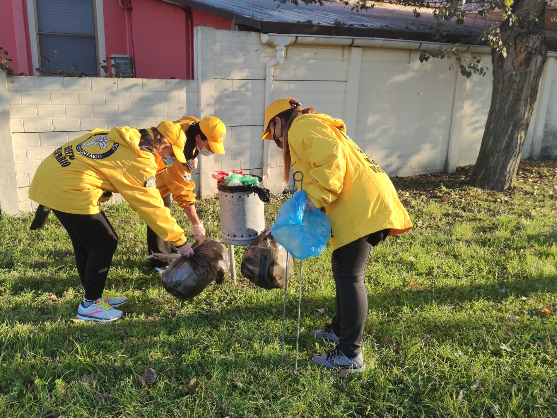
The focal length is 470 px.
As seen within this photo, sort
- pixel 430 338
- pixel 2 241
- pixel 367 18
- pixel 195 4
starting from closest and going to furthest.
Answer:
pixel 430 338 < pixel 2 241 < pixel 195 4 < pixel 367 18

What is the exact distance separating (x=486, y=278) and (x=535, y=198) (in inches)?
150

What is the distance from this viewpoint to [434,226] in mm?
6166

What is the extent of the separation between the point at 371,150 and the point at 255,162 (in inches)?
94.0

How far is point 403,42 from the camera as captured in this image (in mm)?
8133

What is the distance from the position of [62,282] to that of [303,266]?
2.27 m

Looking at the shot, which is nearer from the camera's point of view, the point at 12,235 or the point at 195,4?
the point at 12,235

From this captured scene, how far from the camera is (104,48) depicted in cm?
908

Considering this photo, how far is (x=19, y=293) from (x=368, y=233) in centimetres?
301

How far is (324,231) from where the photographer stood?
2.72 metres

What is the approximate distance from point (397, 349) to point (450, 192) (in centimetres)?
520

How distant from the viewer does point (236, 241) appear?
3.88 m

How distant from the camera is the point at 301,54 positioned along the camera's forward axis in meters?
7.28

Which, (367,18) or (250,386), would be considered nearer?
(250,386)

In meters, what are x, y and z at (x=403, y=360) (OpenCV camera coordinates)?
(0.84, 1.02, 3.20)

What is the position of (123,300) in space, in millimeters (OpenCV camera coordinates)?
(-1281, 756, 3790)

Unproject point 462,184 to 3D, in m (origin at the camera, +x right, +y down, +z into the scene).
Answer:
(3.26, -0.43, 8.50)

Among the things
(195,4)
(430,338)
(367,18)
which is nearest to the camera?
(430,338)

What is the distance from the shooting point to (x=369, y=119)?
840 centimetres

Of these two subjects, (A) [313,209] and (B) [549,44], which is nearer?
(A) [313,209]

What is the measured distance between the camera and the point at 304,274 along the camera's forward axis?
4506 millimetres

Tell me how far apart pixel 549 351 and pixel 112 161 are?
3.31 m

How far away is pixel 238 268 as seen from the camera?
15.3 ft
